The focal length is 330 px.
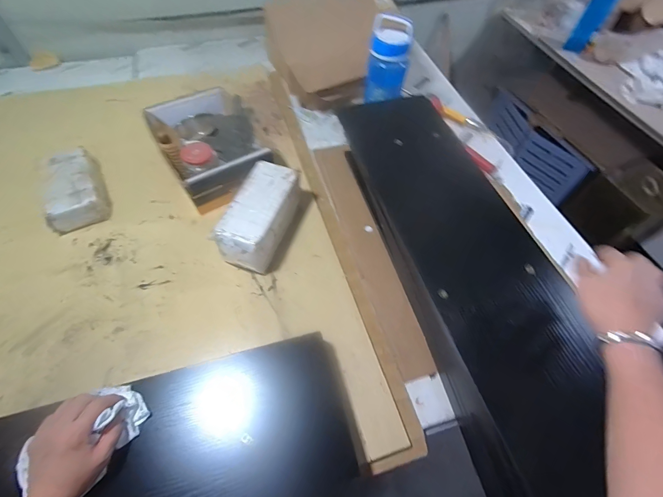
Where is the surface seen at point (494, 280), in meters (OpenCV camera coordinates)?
(0.302, 0.059, 0.612)

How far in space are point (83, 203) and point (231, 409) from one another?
1.859ft

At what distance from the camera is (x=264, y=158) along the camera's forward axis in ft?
2.481

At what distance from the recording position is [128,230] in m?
0.761

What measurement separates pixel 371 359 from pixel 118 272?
0.558 metres

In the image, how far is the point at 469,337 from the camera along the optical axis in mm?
594

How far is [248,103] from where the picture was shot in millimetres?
976

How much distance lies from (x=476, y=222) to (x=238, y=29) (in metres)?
1.153

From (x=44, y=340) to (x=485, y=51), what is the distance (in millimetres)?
2005

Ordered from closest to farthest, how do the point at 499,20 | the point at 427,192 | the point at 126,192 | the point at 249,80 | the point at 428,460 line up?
1. the point at 427,192
2. the point at 126,192
3. the point at 249,80
4. the point at 428,460
5. the point at 499,20

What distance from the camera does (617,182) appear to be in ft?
4.374

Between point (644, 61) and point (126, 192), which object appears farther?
point (644, 61)

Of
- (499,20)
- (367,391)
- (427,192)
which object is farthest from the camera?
(499,20)

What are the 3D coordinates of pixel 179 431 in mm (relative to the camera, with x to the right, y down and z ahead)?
(-225, 271, 488)

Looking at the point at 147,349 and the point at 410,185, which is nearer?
the point at 147,349

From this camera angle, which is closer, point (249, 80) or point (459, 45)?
point (249, 80)

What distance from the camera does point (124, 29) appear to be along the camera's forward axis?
3.864 feet

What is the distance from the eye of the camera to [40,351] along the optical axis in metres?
0.612

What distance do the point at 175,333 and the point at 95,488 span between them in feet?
0.813

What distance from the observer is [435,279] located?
0.690 m

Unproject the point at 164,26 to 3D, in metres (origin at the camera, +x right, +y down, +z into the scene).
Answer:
(-0.594, -0.789, 1.176)

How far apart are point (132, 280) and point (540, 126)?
1.767 m

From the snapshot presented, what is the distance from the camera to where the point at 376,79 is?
2.778ft
